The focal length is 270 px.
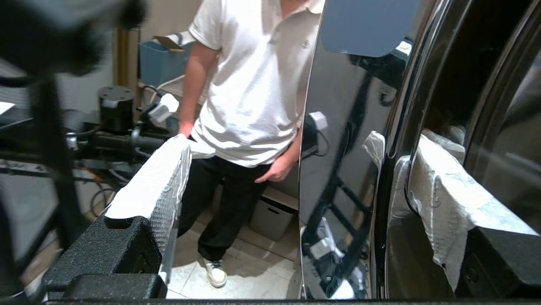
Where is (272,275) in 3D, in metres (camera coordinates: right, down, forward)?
(0.007, 0.728, 1.628)

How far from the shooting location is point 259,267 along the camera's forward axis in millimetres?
1648

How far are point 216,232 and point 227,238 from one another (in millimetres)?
62

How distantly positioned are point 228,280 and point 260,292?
0.619 ft

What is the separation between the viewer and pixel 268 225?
5.921ft

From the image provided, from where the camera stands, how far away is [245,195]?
4.058 ft

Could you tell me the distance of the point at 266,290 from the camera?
5.054ft

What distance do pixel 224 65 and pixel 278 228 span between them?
1.222 meters

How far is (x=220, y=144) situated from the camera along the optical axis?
101.0 centimetres

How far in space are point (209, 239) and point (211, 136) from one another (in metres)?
0.674

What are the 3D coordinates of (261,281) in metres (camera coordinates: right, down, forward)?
(-0.054, 0.744, 1.581)

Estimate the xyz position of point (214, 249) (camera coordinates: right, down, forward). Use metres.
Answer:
(-0.301, 0.518, 1.464)

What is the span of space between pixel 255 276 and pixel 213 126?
40.30 inches

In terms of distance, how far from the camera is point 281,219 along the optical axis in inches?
69.21

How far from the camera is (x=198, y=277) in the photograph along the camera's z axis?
1511 mm

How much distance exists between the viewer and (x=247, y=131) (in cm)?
96.4

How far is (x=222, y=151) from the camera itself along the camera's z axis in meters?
1.023

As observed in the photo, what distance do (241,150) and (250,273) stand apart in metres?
0.927
